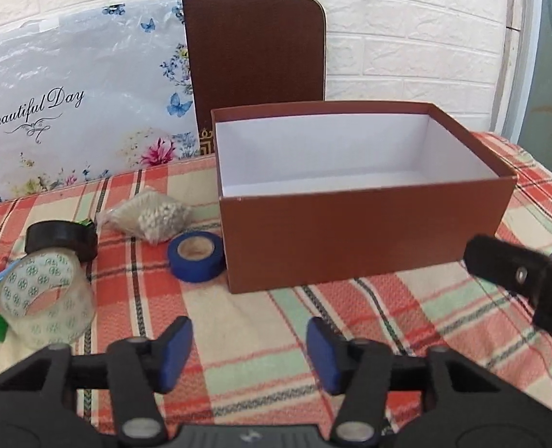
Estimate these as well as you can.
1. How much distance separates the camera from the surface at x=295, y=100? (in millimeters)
roughly 542 mm
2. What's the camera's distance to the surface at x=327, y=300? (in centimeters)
roughly 31.1 cm
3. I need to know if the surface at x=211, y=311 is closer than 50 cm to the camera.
yes
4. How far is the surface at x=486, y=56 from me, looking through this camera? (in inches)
roughly 25.0 in
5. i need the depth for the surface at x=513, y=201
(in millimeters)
roughly 451 mm
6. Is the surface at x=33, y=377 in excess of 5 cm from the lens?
yes
